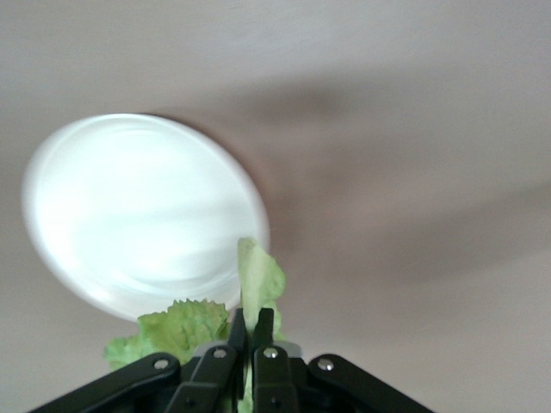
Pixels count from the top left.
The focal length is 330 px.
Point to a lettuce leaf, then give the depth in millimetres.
257,275, 156 mm
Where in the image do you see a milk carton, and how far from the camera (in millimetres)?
Not in frame
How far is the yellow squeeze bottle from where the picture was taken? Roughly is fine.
Not in the image
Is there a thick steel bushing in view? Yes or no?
No
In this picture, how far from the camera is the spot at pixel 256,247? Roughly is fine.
161 mm
